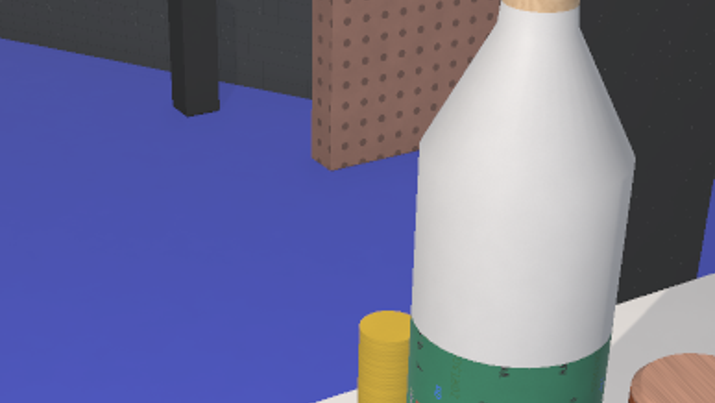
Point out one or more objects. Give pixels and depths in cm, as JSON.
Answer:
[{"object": "cylinder", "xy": [383, 387], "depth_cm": 71.6}, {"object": "bottle", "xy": [516, 241], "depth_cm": 52.2}]

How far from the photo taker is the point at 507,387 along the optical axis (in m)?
0.550

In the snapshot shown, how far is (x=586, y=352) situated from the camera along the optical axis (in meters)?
0.555

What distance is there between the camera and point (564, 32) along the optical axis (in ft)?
1.697

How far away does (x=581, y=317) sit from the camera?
543 millimetres

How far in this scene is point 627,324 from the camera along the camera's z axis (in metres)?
0.887

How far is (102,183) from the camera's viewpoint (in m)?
2.722

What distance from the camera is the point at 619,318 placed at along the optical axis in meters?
0.893
